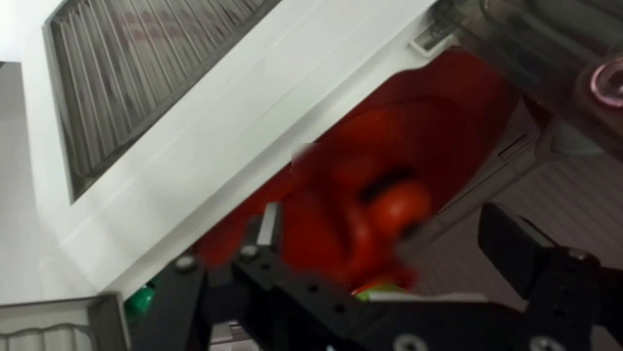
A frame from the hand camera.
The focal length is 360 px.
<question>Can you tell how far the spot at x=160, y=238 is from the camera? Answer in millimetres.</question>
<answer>167</answer>
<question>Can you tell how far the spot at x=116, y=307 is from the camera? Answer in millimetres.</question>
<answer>169</answer>
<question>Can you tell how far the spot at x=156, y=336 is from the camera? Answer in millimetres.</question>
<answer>82</answer>
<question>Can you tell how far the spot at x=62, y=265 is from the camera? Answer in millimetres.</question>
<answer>188</answer>
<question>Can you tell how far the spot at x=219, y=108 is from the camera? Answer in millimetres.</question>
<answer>173</answer>
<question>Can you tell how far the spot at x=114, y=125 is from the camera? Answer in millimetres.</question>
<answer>215</answer>
